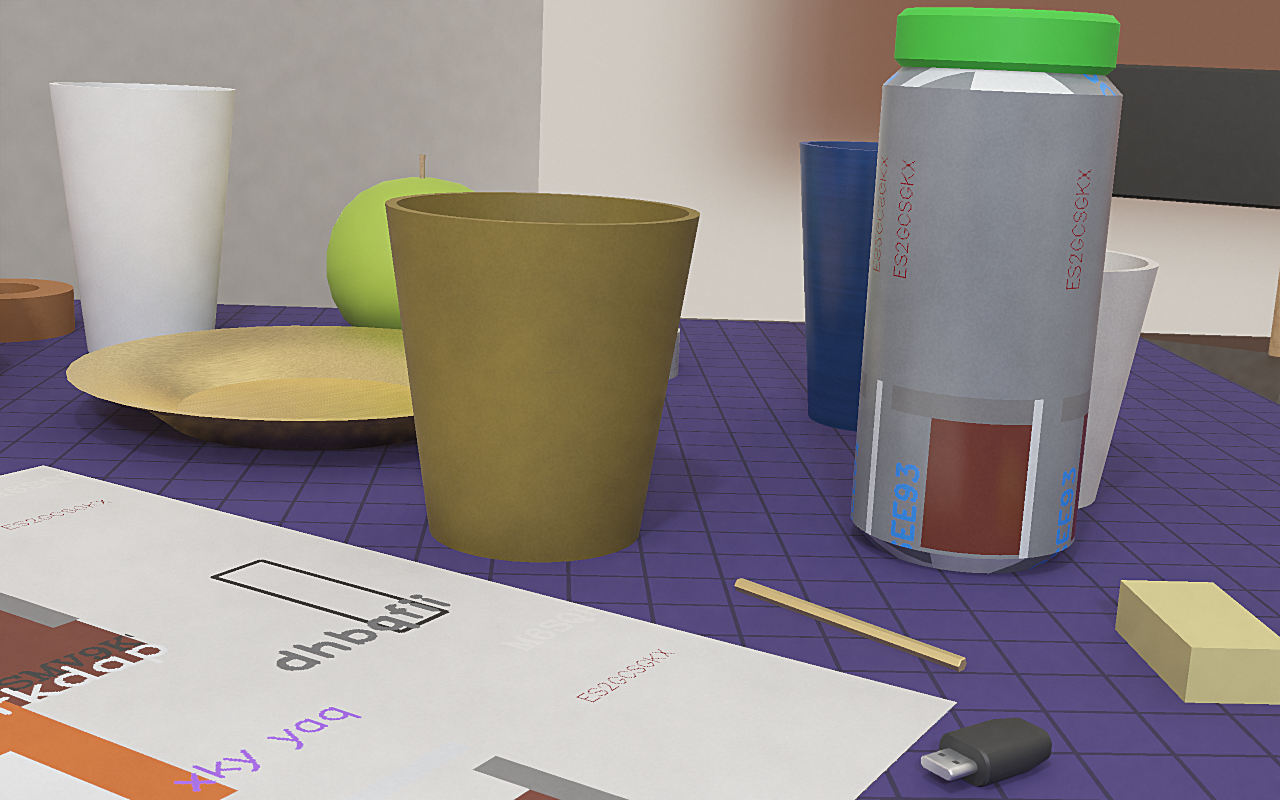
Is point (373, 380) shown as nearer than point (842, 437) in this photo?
No

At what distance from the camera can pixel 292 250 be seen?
4379 millimetres

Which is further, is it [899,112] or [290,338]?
[290,338]

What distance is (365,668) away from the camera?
331 millimetres

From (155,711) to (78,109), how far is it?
0.372 metres

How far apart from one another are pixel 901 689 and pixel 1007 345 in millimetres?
105

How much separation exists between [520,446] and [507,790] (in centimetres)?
12.9

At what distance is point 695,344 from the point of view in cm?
72.6

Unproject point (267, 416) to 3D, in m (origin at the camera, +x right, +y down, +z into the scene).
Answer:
(-0.130, 0.006, 0.534)

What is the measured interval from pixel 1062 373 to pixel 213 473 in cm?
25.6

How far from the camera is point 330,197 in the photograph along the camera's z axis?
450.1 centimetres

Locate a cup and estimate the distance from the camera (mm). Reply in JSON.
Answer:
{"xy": [144, 203], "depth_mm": 617}

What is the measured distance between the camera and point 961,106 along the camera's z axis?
1.259 feet

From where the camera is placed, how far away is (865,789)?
286mm

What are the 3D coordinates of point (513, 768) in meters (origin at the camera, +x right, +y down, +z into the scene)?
(-0.024, 0.069, 0.288)

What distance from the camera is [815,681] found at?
0.335 m

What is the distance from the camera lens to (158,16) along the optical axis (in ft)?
12.460

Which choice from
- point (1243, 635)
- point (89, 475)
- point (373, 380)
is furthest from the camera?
point (373, 380)
